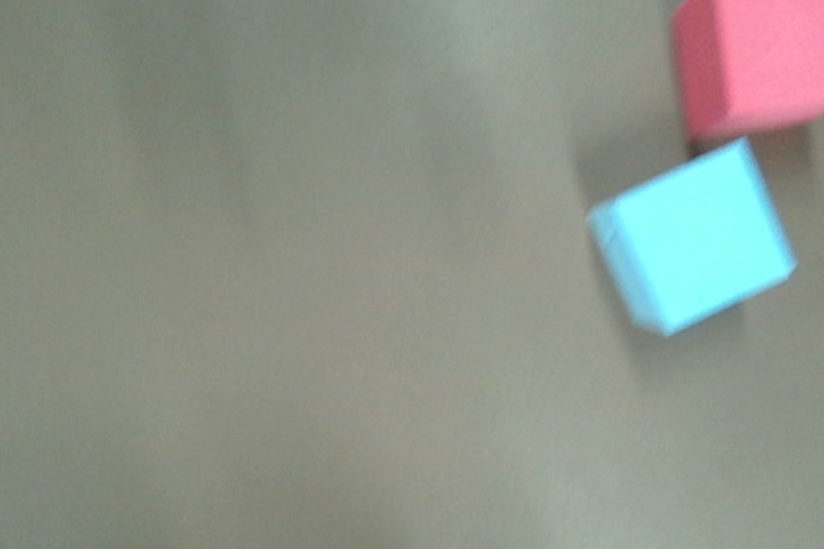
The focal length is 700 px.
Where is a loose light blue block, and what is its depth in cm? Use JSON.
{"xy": [691, 237], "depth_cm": 29.5}
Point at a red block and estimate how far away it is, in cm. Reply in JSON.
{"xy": [777, 40], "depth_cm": 28.7}
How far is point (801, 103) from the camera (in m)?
0.293
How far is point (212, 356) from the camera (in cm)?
36.0
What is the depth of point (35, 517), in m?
0.369
